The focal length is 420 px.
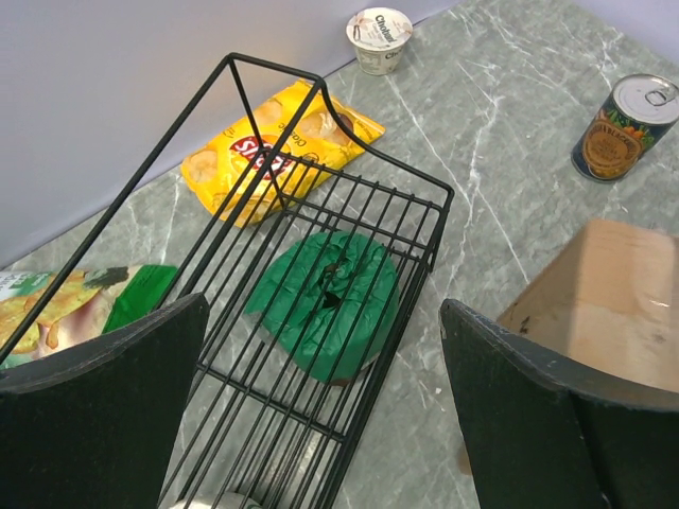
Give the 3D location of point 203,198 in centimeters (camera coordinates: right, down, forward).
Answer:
(-17.6, -7.6, 54.0)

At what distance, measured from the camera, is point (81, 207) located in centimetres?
55.9

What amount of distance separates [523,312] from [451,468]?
179mm

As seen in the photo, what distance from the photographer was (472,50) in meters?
0.647

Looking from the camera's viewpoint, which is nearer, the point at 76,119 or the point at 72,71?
the point at 72,71

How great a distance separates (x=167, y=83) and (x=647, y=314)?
53.3 centimetres

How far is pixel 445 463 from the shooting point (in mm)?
407

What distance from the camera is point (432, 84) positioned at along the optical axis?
623 mm

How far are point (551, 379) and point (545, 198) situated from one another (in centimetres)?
51.0

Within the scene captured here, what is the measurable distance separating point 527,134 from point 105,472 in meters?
0.615

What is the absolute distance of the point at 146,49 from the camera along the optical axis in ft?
1.508

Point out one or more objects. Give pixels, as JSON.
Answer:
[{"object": "black wire basket", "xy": [350, 179]}]

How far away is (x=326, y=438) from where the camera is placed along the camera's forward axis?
1.360 feet

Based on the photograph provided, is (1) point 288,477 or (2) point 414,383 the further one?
(2) point 414,383

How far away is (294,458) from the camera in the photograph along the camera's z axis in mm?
413

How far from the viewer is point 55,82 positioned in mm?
425

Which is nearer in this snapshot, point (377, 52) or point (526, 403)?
point (526, 403)

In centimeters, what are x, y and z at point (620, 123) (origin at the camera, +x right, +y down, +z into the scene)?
(31.0, -14.7, 45.1)
